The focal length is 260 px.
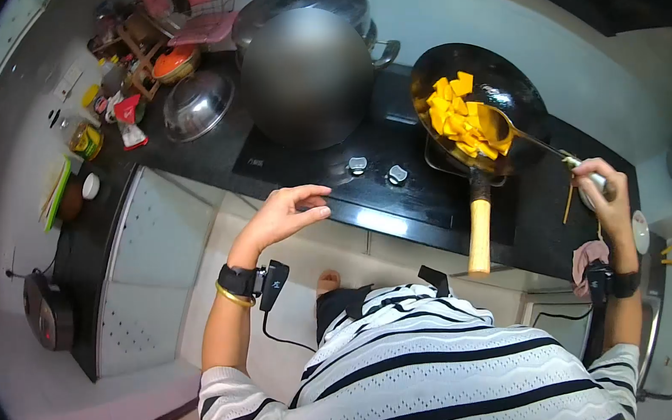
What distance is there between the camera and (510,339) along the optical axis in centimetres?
16.6

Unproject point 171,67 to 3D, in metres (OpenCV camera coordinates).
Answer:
(-0.647, -0.548, 0.753)

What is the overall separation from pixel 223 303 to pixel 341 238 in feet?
2.868

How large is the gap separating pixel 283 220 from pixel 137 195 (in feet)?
2.912

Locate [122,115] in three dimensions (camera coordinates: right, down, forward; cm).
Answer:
(-84.9, -36.8, 71.8)

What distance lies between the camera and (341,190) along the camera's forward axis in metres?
0.622

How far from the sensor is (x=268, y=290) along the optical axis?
336mm

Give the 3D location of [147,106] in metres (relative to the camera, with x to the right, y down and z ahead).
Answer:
(-0.777, -0.418, 0.804)

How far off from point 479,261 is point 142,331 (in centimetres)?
143.4

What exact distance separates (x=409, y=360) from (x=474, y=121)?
58.5 cm

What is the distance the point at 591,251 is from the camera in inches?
17.59

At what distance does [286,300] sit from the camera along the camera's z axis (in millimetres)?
1211

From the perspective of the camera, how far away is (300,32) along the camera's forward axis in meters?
0.452

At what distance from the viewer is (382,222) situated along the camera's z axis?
1.324 meters

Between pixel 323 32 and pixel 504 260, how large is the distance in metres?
0.693

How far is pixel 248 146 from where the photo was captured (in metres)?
0.670

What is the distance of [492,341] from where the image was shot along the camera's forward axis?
6.72 inches

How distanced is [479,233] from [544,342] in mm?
226
